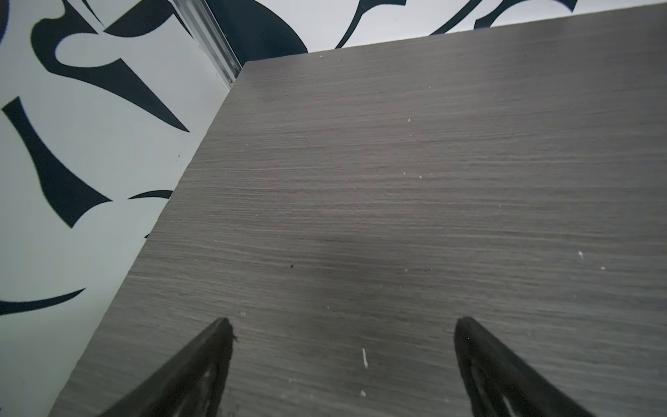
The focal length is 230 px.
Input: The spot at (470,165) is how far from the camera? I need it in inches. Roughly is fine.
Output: Approx. 9in.
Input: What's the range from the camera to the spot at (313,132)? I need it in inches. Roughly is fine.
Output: Approx. 11in.
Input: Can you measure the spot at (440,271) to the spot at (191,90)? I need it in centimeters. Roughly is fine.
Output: Approx. 45cm.
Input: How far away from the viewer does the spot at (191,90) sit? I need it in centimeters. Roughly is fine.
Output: Approx. 39cm.
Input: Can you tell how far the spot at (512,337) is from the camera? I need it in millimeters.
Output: Approx. 145mm.
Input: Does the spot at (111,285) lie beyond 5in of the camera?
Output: Yes.
